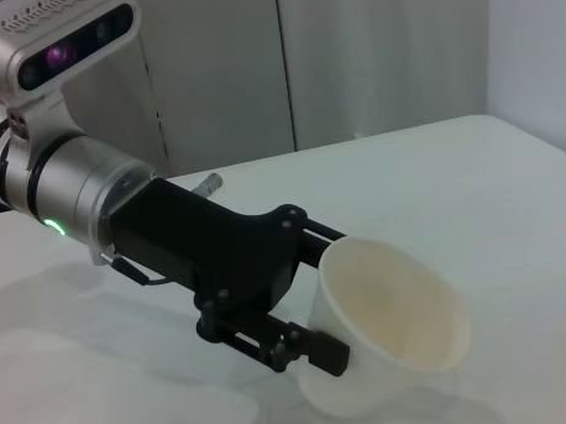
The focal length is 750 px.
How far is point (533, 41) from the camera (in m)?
0.73
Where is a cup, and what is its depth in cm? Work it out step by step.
Position in the image: (402, 318)
Endpoints: (309, 318), (467, 352)
Size in pixels = sqrt((467 - 309)**2 + (352 - 318)**2) = 162 px
Physical size ~ 7.9 cm
Distance from the camera = focal length * physical size / size in pixels = 750 * 7.9 / 162 = 36.6 cm
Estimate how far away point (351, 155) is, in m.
0.76
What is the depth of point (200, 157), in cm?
150.4
